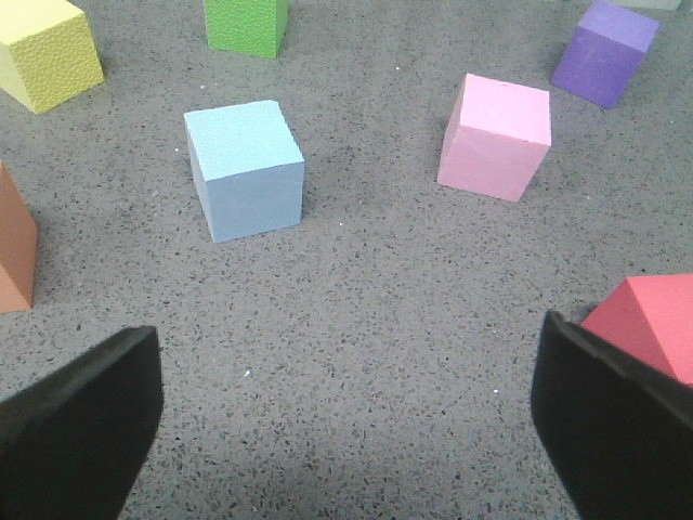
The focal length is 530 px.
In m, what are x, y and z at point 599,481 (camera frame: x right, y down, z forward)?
(0.038, 0.037, 0.081)

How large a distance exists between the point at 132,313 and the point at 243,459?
4.20 inches

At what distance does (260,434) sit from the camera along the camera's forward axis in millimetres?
276

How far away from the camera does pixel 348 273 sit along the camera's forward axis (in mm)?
343

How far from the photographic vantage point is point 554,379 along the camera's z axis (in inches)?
3.64

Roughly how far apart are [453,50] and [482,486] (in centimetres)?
39.0

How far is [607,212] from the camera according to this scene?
40.4 cm

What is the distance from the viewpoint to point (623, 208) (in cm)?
40.8

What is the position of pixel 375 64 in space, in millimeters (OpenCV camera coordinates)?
(25, -155, 483)

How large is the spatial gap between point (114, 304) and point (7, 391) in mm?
67

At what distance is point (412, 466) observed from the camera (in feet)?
0.90

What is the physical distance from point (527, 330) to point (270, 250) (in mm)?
171

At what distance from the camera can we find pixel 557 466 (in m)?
0.09

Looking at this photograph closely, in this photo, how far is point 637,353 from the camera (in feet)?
0.93

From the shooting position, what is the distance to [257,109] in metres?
0.34

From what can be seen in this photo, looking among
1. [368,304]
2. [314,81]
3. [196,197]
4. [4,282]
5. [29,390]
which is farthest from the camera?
[314,81]

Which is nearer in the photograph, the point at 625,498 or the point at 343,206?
the point at 625,498

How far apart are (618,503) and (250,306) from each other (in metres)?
0.26

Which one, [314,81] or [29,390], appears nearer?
[29,390]

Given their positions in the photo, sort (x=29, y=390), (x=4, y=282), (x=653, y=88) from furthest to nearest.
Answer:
(x=653, y=88)
(x=4, y=282)
(x=29, y=390)

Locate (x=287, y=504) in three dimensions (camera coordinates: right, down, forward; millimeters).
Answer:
(-29, 130, 258)

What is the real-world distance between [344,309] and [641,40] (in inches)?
13.52
